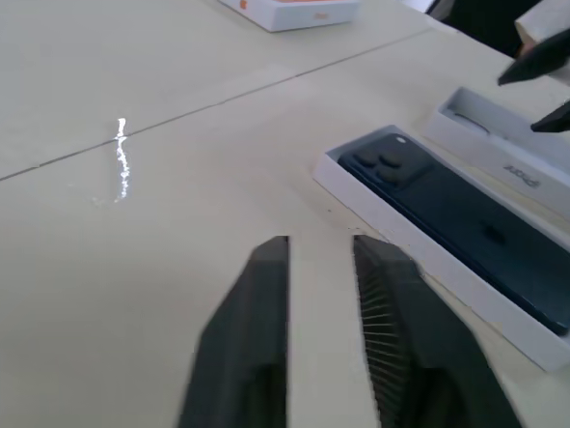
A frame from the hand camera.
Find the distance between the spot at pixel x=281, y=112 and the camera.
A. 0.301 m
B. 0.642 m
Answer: A.
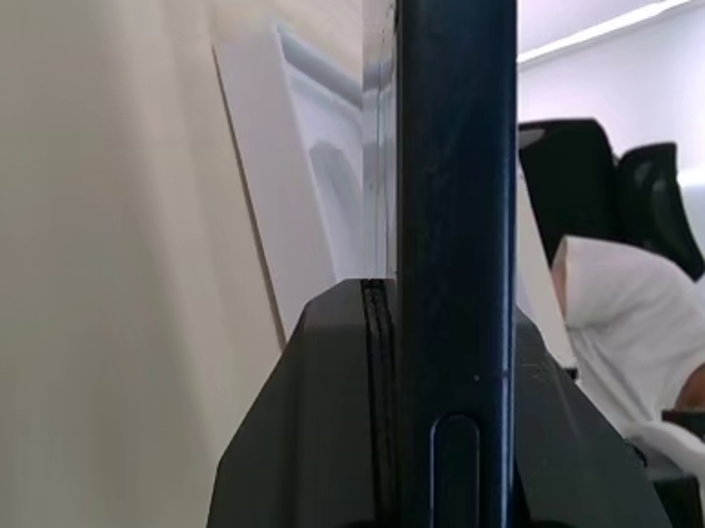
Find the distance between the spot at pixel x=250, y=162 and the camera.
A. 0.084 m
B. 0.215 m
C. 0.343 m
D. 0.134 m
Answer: B.
